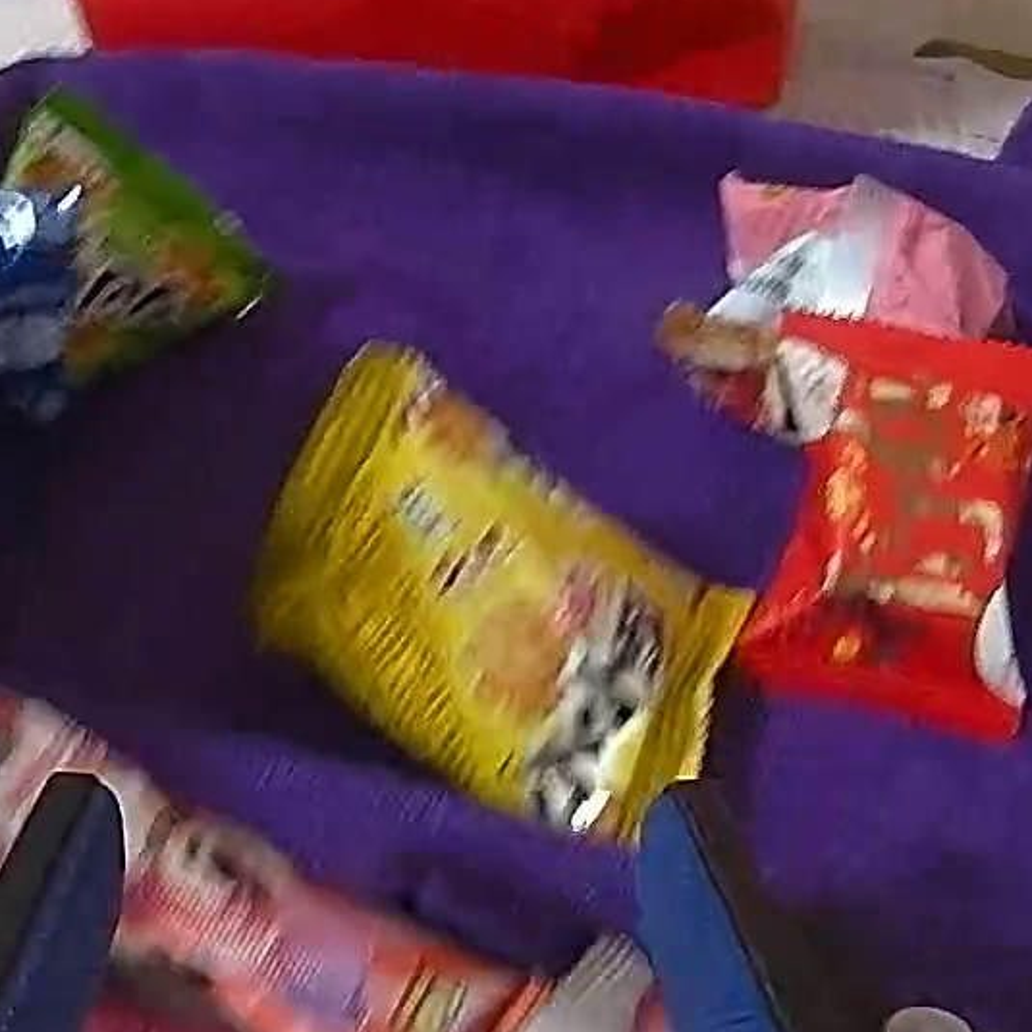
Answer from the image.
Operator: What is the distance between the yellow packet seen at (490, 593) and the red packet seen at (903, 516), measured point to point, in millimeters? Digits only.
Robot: 79
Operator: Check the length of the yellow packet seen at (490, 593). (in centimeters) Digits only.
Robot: 7.9
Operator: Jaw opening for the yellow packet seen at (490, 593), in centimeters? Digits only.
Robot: 4.9
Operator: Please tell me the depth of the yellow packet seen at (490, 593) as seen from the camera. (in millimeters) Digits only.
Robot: 171
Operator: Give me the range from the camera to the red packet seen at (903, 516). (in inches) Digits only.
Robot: 7.6
